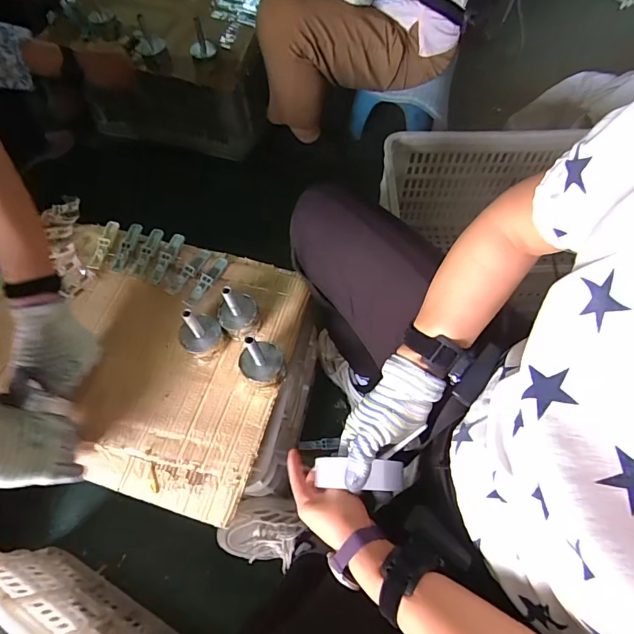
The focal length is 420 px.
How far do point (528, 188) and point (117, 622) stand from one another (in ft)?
2.755

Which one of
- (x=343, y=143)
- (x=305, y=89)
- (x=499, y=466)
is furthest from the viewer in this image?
(x=343, y=143)

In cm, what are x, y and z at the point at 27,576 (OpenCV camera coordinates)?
(-44.1, 39.6, 64.0)

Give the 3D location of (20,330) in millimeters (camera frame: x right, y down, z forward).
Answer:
(-409, 19, 579)

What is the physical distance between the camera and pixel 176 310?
2.253ft

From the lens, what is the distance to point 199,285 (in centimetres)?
70.4

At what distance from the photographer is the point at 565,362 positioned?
11.56 inches

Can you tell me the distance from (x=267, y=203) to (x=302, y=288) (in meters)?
1.013

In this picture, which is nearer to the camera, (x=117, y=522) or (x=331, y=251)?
(x=331, y=251)

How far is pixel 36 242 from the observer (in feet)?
1.836

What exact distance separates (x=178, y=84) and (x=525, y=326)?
1058 mm

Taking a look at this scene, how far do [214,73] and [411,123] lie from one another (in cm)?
69.5

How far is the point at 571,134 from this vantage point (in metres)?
0.965

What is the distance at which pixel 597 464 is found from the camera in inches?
10.25

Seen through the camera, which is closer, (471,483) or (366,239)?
(471,483)

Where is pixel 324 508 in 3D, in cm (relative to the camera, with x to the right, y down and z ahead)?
(0.8, 21.2, 46.5)

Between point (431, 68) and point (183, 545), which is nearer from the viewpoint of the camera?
point (183, 545)

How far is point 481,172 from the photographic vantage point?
1033 millimetres

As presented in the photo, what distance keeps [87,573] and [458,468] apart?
28.88 inches

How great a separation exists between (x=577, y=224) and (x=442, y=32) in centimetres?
112.5

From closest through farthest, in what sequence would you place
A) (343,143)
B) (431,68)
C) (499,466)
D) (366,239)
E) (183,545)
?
(499,466) < (366,239) < (183,545) < (431,68) < (343,143)

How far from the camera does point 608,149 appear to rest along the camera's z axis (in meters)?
0.284

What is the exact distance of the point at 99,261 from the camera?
74.2cm
